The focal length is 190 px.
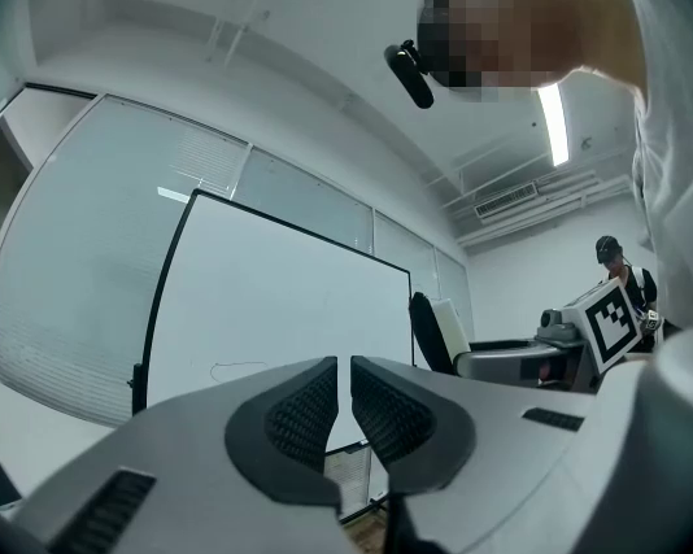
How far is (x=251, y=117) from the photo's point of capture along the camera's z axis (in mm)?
1034

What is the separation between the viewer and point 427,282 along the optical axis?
2.014 meters

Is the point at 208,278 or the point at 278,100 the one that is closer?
the point at 208,278

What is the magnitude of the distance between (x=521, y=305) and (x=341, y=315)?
9.737 ft

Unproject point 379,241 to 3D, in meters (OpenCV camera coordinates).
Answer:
(0.280, -0.295, 1.616)

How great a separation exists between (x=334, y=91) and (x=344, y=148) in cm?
76.8

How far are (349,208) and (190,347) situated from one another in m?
1.348

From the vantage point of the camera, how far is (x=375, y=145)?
6.465 ft

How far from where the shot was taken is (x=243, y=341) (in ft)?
1.783

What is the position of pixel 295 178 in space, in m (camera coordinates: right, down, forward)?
(-0.345, -0.663, 1.200)

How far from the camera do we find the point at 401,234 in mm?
1874

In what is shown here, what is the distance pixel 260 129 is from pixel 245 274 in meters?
1.141

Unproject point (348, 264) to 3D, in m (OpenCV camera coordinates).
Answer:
(0.009, -0.059, 0.888)

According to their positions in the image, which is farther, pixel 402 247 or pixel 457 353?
pixel 402 247

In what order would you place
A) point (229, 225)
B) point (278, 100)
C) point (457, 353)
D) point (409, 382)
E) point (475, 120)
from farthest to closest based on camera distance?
point (475, 120) > point (278, 100) > point (229, 225) > point (457, 353) > point (409, 382)

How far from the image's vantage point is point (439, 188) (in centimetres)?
268.4

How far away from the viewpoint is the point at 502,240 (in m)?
2.679

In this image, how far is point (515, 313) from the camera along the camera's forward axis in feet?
7.640

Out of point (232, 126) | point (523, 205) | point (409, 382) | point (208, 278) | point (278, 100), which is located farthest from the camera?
point (523, 205)

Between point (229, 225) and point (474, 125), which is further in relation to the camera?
point (474, 125)

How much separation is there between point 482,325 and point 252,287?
321.7cm

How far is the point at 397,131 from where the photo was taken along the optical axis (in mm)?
1924

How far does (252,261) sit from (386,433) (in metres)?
0.643
